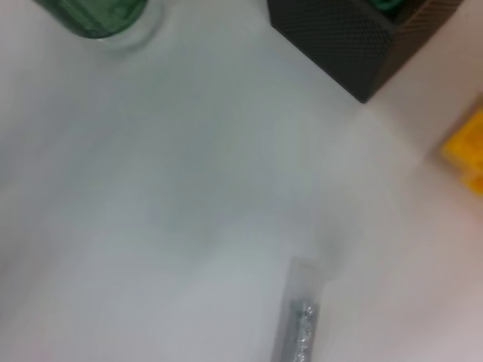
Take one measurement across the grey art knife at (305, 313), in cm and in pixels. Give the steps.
Actual size ≈ 1.9 cm
Edges: (281, 308), (318, 316)
Apparent size = sqrt((318 - 281)^2 + (316 - 308)^2) = 38 px
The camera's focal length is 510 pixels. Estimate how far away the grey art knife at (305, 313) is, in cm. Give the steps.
Distance = focal length * actual size / apparent size = 510 * 1.9 / 38 = 25.5 cm
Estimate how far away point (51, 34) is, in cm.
31.8
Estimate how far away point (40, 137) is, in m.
0.309
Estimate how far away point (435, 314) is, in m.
0.256
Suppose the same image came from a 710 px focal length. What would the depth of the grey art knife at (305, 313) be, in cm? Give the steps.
Distance = focal length * actual size / apparent size = 710 * 1.9 / 38 = 35.5 cm
